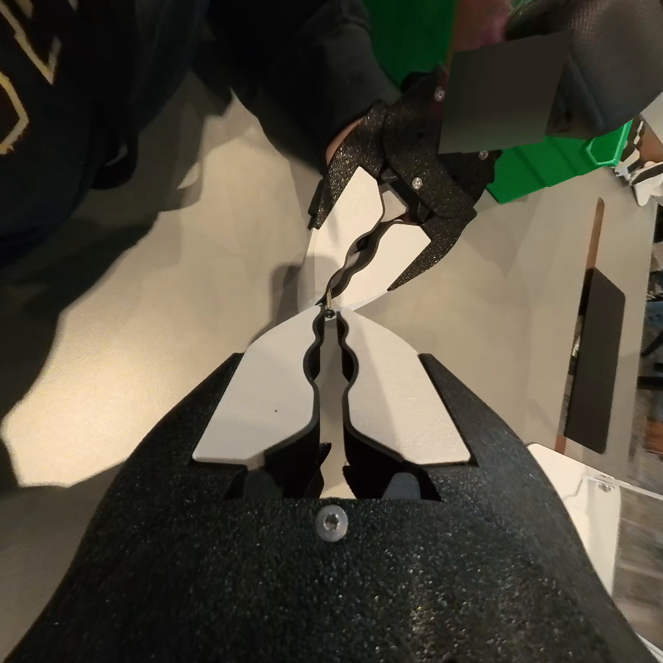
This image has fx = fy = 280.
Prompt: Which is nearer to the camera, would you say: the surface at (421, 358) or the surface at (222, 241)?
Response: the surface at (421, 358)

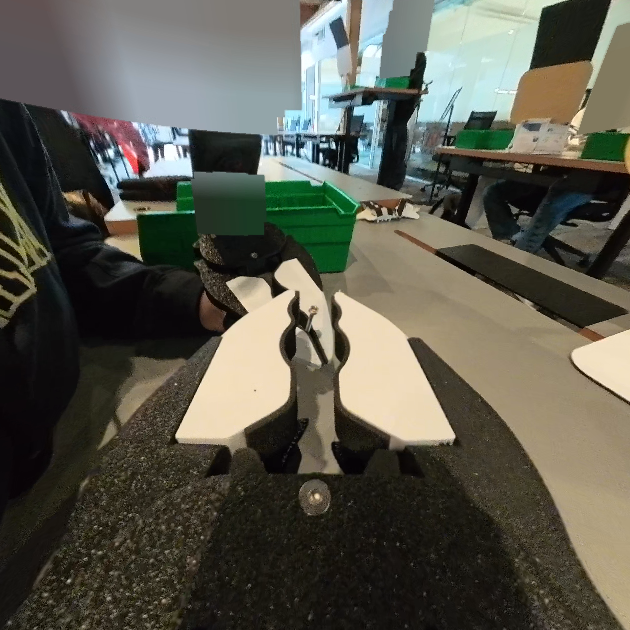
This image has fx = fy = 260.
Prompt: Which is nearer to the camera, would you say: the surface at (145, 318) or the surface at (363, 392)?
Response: the surface at (363, 392)

